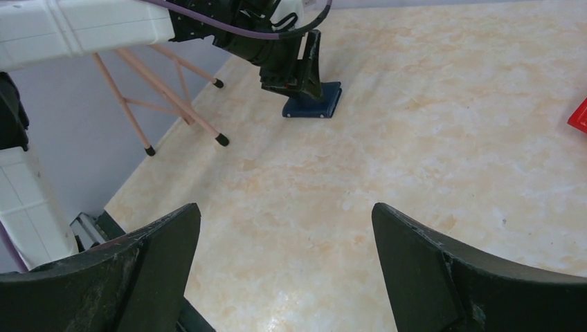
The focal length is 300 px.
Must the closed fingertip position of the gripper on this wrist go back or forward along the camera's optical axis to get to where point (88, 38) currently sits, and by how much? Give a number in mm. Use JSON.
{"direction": "forward", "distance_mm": 162}

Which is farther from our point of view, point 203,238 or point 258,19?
point 203,238

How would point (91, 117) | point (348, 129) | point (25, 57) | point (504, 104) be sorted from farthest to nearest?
point (91, 117)
point (348, 129)
point (504, 104)
point (25, 57)

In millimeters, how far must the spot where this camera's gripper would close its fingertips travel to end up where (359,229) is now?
283

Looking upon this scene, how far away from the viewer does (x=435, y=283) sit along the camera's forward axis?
3.35 inches

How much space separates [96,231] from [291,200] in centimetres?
48.2

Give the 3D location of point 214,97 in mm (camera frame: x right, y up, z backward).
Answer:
(-202, 178, -759)

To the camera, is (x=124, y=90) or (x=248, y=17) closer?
(x=248, y=17)

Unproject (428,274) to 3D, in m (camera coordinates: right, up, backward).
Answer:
(0.040, -0.032, -0.089)

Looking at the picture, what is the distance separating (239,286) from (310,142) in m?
0.263

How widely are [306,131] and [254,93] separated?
20.9 cm

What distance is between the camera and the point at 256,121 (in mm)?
633

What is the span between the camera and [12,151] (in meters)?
0.316

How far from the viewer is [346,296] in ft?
1.214

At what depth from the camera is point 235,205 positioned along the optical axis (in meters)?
0.530

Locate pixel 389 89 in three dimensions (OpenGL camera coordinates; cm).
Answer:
(16.8, 13.8, -52.4)

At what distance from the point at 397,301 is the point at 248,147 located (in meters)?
0.510

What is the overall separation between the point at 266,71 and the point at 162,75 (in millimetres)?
378

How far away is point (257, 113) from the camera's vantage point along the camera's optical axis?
0.646 m

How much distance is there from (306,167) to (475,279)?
442 mm

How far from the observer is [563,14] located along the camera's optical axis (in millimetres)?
455

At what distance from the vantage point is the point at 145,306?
9.3 centimetres

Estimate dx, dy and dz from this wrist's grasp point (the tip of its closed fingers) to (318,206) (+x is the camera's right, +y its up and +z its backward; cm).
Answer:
(4.1, -3.8, -30.8)

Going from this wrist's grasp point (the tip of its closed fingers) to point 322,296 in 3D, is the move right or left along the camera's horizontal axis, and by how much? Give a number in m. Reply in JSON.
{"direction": "right", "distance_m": 0.041}

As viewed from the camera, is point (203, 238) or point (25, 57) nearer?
point (25, 57)

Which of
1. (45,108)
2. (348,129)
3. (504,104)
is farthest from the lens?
(45,108)

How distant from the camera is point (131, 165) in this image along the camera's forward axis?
768mm
